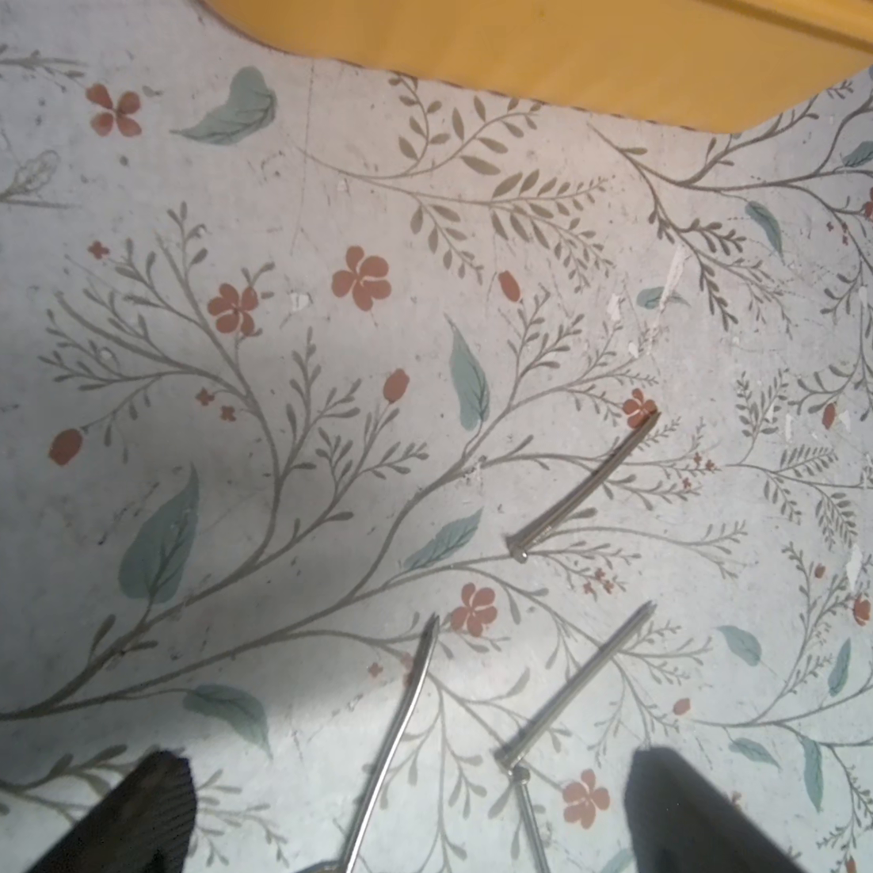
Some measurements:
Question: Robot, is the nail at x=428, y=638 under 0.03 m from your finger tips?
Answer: no

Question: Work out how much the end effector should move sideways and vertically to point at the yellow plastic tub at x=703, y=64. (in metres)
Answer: right by 0.083 m and up by 0.117 m

